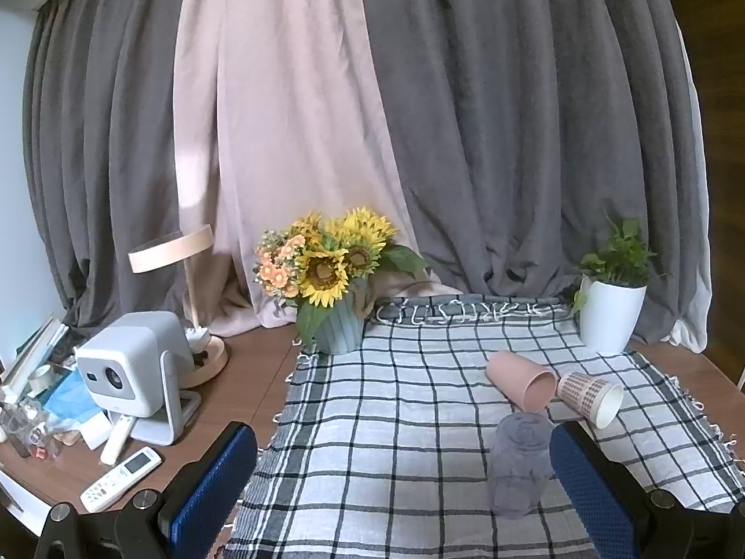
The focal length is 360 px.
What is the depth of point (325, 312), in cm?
57.5
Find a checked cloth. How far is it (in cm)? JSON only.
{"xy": [366, 519], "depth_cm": 37.4}
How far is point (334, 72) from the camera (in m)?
0.566
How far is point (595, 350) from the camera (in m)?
0.671
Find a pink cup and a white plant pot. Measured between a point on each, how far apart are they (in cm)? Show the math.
Pink cup: at (524, 380), depth ≈ 50.7 cm
White plant pot: at (608, 318), depth ≈ 61.6 cm
Difference in the image plane ≈ 24.1 cm
Depth difference = 61.6 − 50.7 = 10.9 cm
Distance = √(difference in the image plane² + depth difference²) = √(24.1² + 10.9²) = 26.5 cm
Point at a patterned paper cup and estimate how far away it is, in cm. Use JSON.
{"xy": [595, 399], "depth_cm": 46.2}
